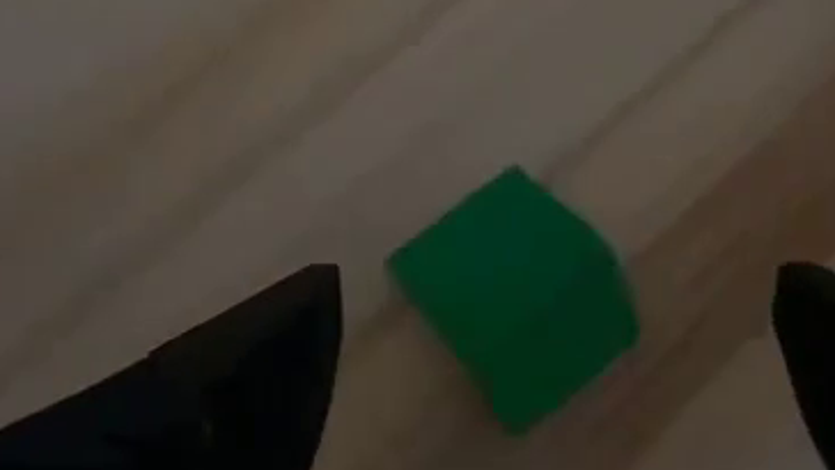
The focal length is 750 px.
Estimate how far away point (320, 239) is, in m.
0.135
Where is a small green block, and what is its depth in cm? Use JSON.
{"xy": [505, 271], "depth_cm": 13.3}
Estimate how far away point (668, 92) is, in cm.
15.1
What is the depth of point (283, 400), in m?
0.085
